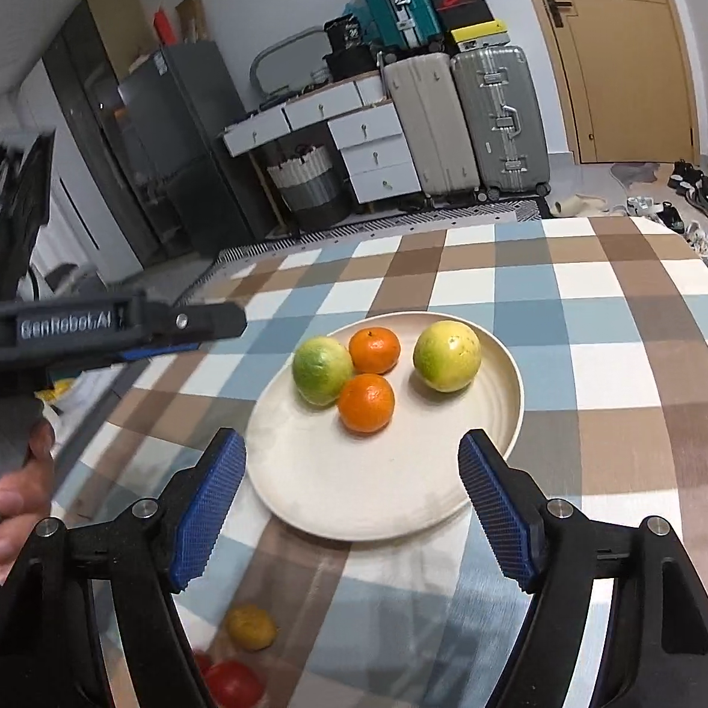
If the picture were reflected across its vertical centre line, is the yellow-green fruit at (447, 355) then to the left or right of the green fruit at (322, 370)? Left
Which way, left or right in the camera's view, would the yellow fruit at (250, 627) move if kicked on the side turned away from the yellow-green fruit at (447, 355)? Right
